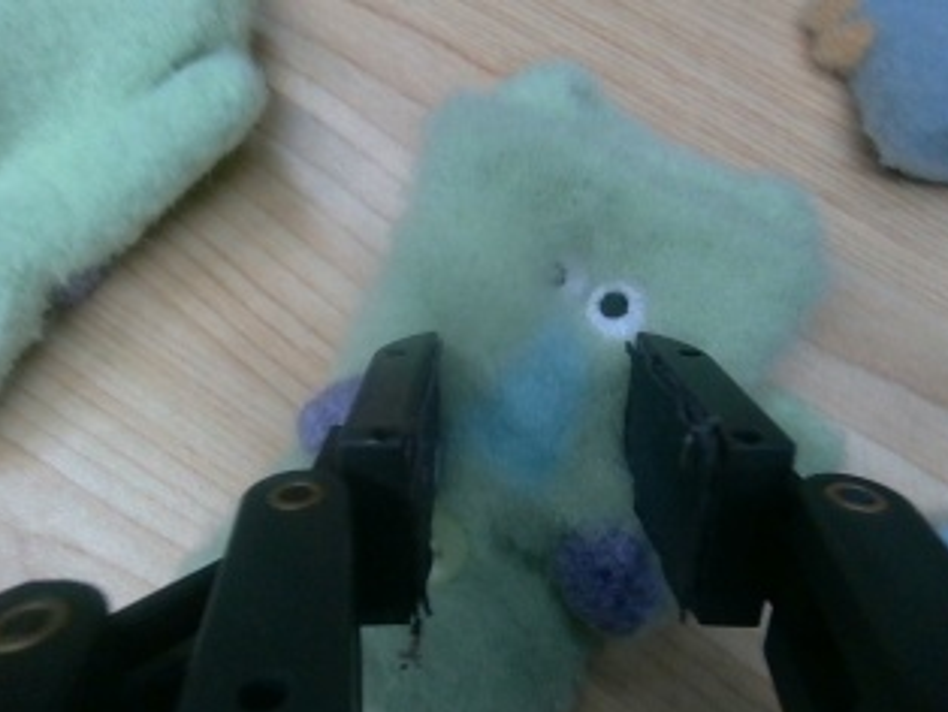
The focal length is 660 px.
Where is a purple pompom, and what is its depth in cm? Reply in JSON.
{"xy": [605, 568], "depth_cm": 8.2}
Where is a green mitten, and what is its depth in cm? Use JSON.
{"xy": [37, 113], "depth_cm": 11.4}
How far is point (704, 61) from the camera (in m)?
0.142
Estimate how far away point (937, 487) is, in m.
0.116
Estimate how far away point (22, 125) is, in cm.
11.4
